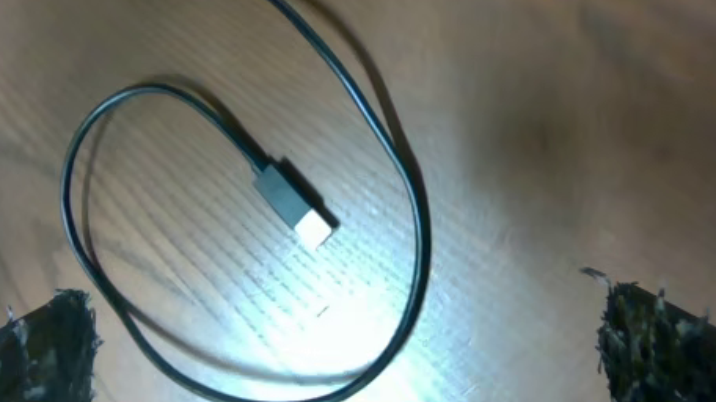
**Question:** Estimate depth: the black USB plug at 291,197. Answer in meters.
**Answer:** 0.216m

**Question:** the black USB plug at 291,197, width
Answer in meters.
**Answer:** 0.018m

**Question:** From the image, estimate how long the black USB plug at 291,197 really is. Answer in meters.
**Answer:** 0.040m

